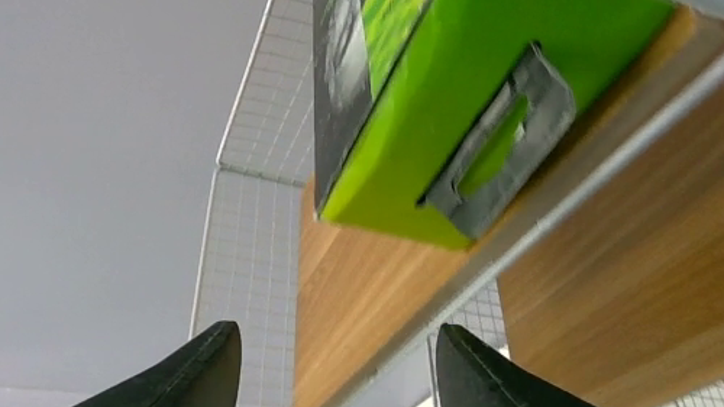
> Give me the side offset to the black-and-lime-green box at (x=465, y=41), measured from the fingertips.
Right: 31 mm.
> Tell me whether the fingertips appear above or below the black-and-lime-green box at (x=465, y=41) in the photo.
Below.
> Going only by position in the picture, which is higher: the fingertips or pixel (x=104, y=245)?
Pixel (x=104, y=245).
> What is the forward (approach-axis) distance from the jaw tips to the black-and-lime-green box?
Roughly 33 mm.
